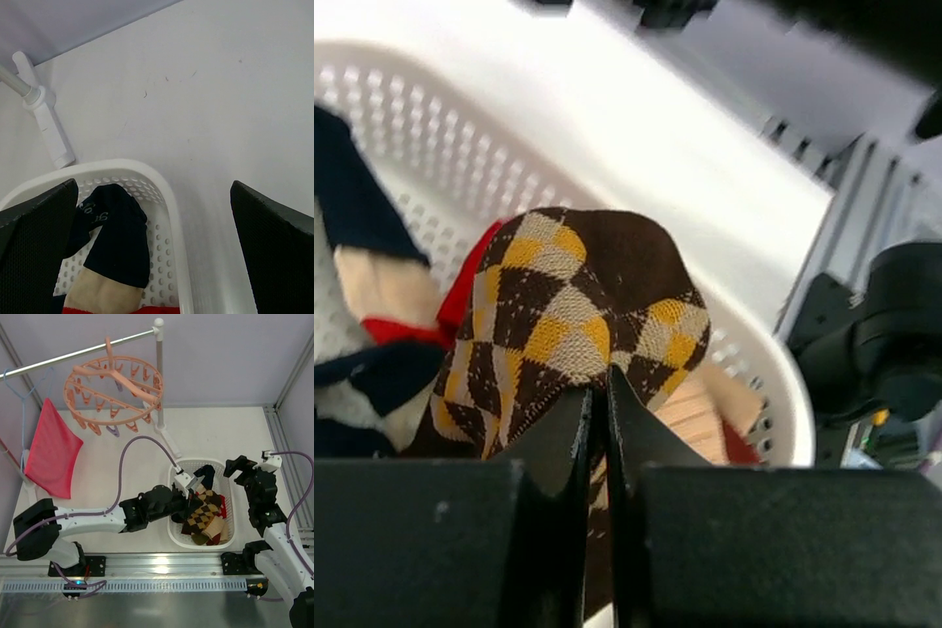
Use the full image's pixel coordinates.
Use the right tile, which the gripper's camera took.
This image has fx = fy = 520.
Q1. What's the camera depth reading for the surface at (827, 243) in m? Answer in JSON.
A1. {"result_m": 0.468}

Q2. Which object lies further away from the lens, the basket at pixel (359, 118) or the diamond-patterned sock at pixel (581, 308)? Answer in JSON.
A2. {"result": "basket"}

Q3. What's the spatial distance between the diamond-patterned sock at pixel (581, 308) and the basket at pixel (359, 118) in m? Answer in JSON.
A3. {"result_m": 0.245}

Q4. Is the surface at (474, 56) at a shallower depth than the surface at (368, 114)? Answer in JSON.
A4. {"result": false}

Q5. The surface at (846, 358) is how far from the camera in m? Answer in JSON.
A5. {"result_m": 0.330}

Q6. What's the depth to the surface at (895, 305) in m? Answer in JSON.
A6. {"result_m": 0.280}

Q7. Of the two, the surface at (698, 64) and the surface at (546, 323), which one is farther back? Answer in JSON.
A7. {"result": "surface at (698, 64)"}

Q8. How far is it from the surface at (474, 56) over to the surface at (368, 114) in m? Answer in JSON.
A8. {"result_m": 0.139}

